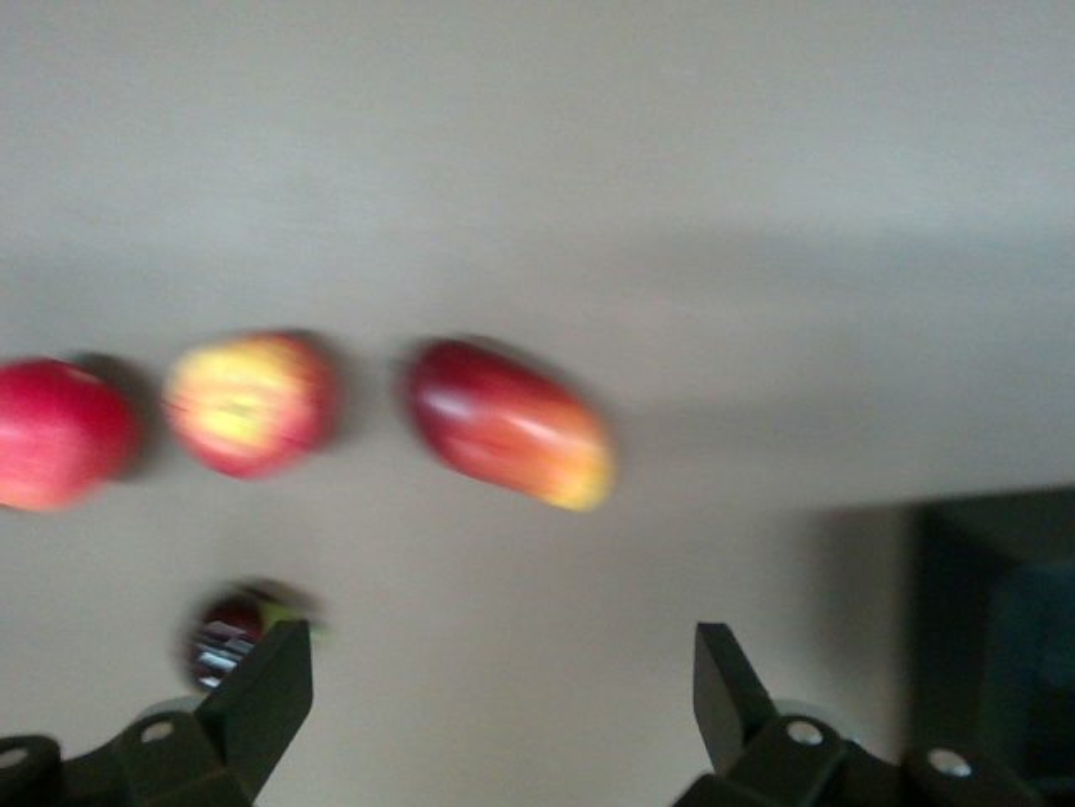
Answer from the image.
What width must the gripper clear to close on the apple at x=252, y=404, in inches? That'd be about 3 in.
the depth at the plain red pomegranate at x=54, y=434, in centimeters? Estimated at 32 cm.
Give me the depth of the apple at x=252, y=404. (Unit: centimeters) Roughly 32 cm from the viewpoint.
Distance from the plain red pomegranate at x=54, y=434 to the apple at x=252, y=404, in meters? My estimate is 0.10 m.
